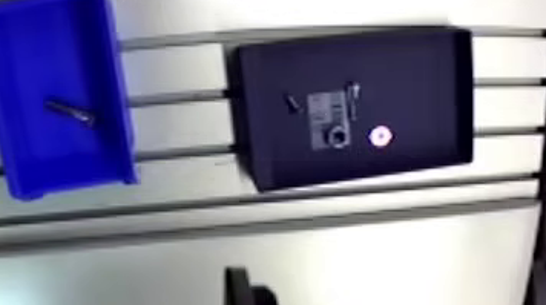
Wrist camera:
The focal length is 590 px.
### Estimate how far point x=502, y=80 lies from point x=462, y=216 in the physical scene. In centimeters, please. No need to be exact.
about 14 centimeters

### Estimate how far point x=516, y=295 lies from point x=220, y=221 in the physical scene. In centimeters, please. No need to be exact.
about 35 centimeters

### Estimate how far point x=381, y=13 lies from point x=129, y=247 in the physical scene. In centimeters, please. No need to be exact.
about 31 centimeters

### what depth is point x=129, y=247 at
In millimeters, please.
about 523 millimeters

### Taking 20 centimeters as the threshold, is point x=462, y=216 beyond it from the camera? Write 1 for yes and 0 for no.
1

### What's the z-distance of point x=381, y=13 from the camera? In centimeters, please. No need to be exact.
about 51 centimeters

